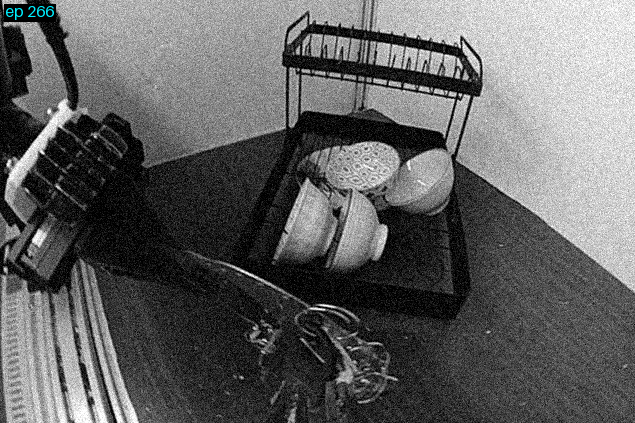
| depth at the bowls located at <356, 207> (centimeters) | 44.7 |
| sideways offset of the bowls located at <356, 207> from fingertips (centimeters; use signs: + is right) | 5.3 |
